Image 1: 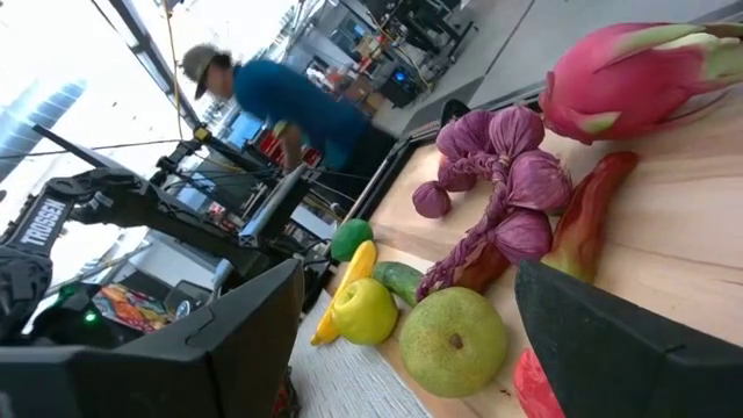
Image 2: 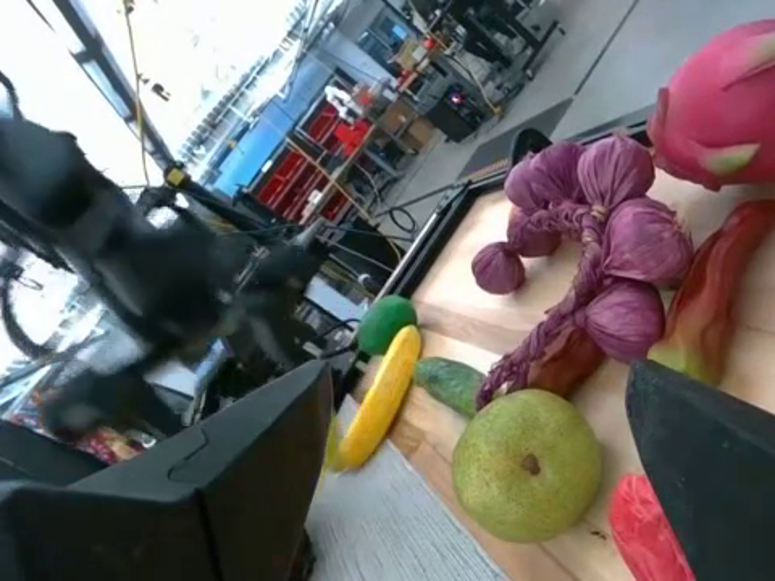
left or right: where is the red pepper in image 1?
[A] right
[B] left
A
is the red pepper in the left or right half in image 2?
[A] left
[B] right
B
